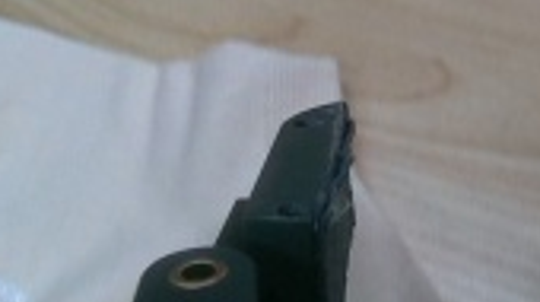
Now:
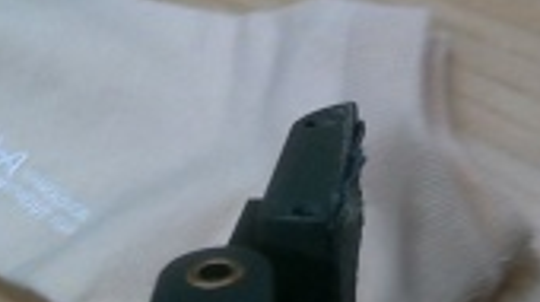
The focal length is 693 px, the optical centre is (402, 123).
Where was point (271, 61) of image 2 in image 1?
moved
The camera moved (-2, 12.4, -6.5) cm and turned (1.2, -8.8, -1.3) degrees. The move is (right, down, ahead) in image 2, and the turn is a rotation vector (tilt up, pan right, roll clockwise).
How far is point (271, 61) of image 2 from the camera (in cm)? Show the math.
Match in image 1: it moved, so can't triangulate
Depth ~ 16.7 cm
